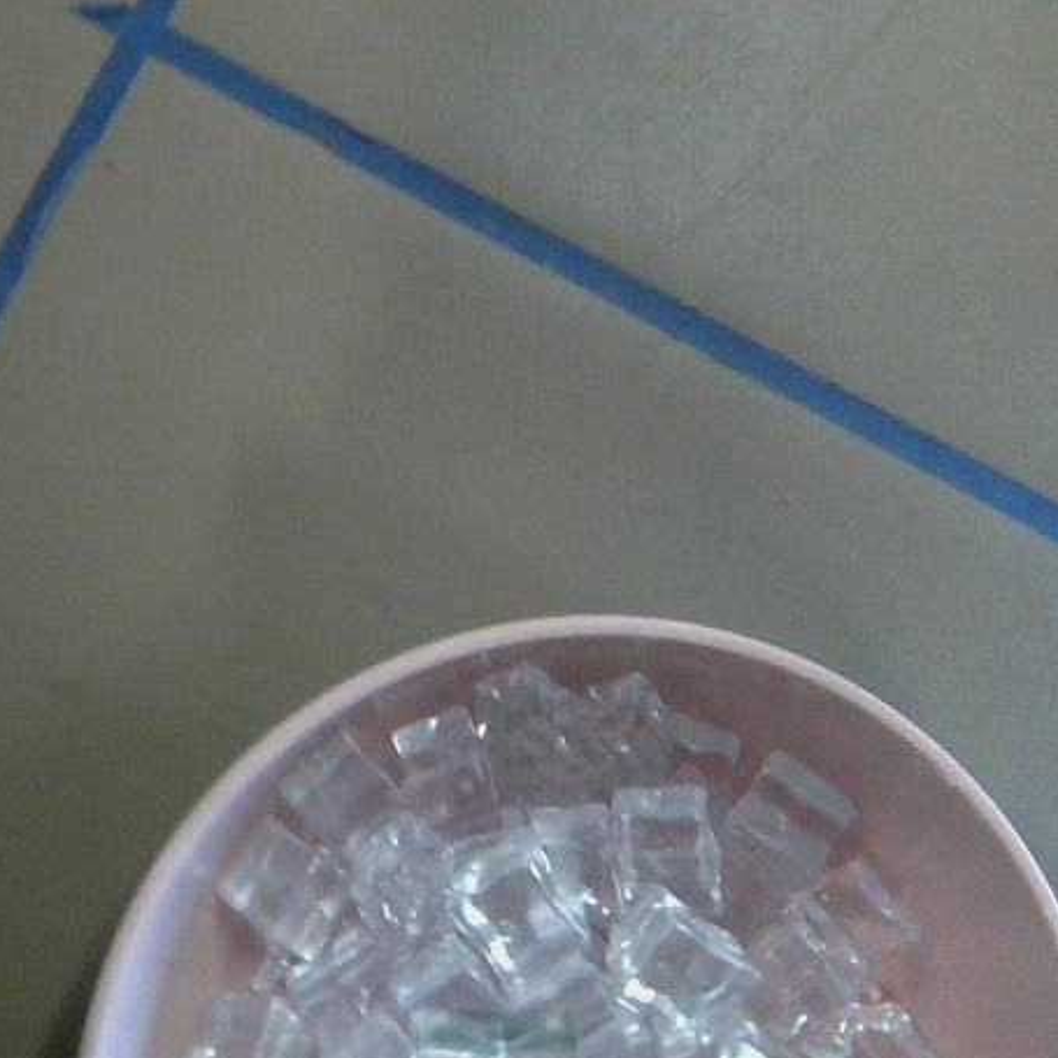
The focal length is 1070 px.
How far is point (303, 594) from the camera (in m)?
0.32
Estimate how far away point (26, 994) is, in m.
0.32
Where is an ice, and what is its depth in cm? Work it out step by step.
Pixel: (663, 831)
Edge pixels: (620, 855), (717, 849)
Size in the image = sqrt((717 - 620)**2 + (855 - 849)**2) = 97 px
Physical size ~ 2.5 cm
Distance = focal length * physical size / size in the image = 1070 * 2.5 / 97 = 27.6 cm
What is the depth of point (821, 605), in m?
0.33
